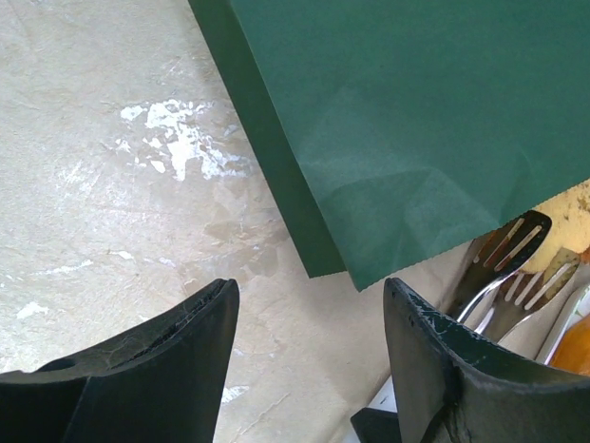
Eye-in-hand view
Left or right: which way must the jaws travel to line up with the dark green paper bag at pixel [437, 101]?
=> right
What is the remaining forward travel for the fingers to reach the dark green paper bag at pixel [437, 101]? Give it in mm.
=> The dark green paper bag at pixel [437, 101]: 86 mm.
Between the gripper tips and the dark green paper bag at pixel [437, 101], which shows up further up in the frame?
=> The dark green paper bag at pixel [437, 101] is further up in the frame.
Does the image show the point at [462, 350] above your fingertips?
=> No.
